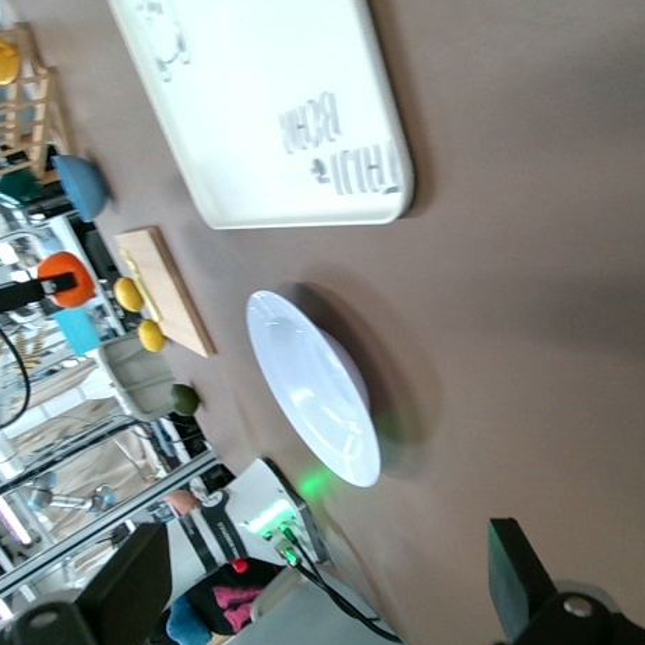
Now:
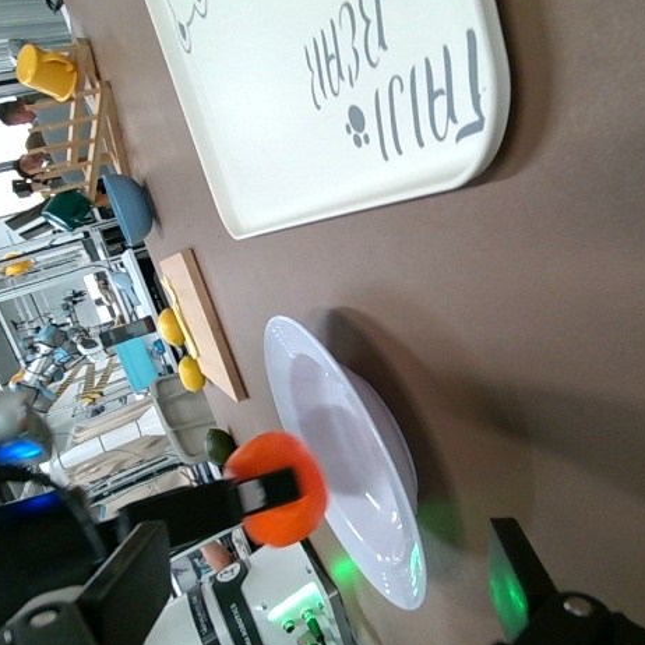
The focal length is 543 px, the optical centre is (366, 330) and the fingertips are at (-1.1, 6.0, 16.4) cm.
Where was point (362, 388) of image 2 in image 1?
[329, 339]
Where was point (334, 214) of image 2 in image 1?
[302, 225]
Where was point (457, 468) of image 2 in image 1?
[395, 386]
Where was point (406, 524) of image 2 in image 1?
[364, 428]
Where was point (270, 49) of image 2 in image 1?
[250, 107]
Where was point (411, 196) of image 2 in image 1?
[357, 223]
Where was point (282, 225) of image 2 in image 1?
[259, 225]
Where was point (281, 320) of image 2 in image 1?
[265, 293]
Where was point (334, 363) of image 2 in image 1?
[309, 323]
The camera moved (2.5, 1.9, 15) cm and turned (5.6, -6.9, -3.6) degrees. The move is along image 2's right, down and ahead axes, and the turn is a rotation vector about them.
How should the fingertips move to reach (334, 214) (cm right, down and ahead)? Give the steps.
Match in image 1: (302, 225)
Lens distortion: small
With the camera's turn undone = (302, 225) rotated by (-5.6, 6.9, 3.6) degrees = (373, 278)
Shift in y = 278 - 214 = 64 px
Pixels from centre = 278 - 330 = -52 px
Depth = (focal length * move down - pixels from centre * move ahead) / shift = (543 * 1.9 - (-52) * 15) / 64 = (1031.7 - (-780)) / 64 = 1811.7 / 64 = 28.3 cm
Right of the camera = (x - centre x) * depth / focal length = (334 - 366) * 28.3 / 543 = -1.7 cm
Down from the camera = (y - centre y) * depth / focal length = (214 - 330) * 28.3 / 543 = -6.0 cm
Offset = (right, down, depth) - fingertips = (-1.7, -6.0, 28.3) - (-1.1, 6.0, 16.4) = (-0.6, -12.0, 11.9) cm
Between the fingers? no
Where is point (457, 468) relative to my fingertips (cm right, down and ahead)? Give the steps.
Match in image 1: (395, 386)
Lens distortion: small
With the camera's turn undone = (395, 386) rotated by (-5.6, 6.9, 3.6) degrees = (457, 445)
Shift in y = 445 - 468 = -23 px
Pixels from centre = 445 - 330 = 115 px
Depth = (focal length * move down - pixels from centre * move ahead) / shift = (543 * 1.9 - 115 * 15) / (-23) = (1031.7 - 1725) / (-23) = -693.3 / (-23) = 30.1 cm
Right of the camera = (x - centre x) * depth / focal length = (457 - 366) * 30.1 / 543 = 5.0 cm
Down from the camera = (y - centre y) * depth / focal length = (468 - 330) * 30.1 / 543 = 7.6 cm
Offset = (right, down, depth) - fingertips = (5.0, 7.6, 30.1) - (-1.1, 6.0, 16.4) = (6.1, 1.6, 13.7) cm
Between the fingers? no
